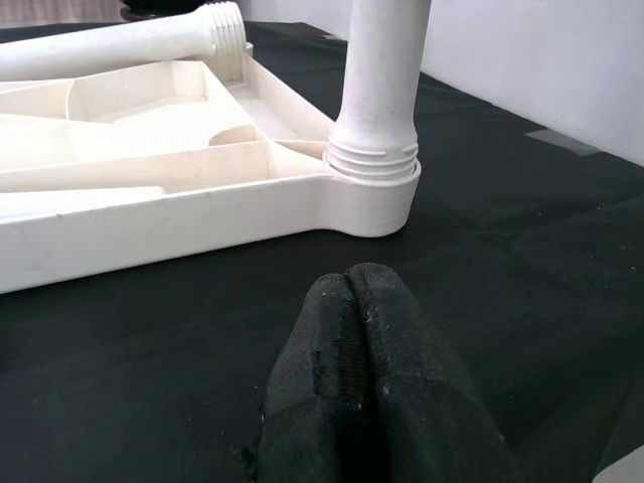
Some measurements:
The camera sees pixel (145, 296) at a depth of 20.0 centimeters.
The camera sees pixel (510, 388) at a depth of 17.8 centimeters.
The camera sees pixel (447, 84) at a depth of 54.8 centimeters.
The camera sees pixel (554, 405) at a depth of 17.4 centimeters.
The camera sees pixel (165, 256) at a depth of 21.7 centimeters.
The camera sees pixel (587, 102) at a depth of 39.1 centimeters.
